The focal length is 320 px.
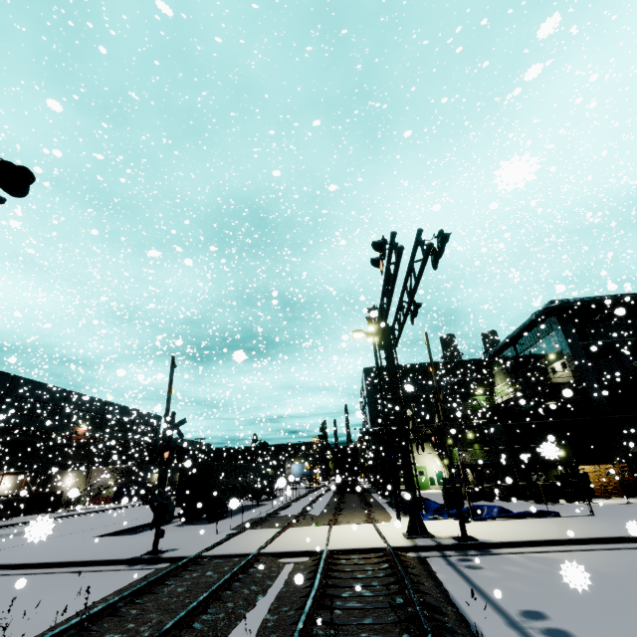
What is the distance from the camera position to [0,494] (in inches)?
1405

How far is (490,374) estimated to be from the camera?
41.5 meters

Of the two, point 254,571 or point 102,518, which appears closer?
point 254,571

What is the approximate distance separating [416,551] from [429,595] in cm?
406

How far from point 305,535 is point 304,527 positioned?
2.50 m

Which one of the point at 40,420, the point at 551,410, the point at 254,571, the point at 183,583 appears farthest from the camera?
the point at 40,420

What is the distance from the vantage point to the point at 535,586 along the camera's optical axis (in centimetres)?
740

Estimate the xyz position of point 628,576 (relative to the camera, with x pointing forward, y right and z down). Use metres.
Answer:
(7.67, 7.46, 6.22)

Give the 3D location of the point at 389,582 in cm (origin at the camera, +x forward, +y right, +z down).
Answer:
(777, 174, 645)

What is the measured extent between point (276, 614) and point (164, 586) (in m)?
3.93

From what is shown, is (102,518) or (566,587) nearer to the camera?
(566,587)

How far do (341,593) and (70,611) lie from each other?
21.4ft

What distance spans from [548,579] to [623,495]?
1905cm

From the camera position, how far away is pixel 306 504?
2728 cm

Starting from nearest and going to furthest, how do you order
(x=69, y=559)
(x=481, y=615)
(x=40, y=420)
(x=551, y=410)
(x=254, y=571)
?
(x=481, y=615) < (x=254, y=571) < (x=69, y=559) < (x=551, y=410) < (x=40, y=420)

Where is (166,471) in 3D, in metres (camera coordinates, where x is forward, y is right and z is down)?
(13.01, -6.20, 6.24)

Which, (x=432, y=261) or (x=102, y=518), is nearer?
(x=432, y=261)

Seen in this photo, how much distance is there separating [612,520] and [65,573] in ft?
68.3

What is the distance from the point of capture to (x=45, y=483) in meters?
40.8

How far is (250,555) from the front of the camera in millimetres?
10227

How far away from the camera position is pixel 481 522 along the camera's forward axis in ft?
46.9

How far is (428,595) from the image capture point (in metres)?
7.05

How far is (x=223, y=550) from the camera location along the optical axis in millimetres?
11703
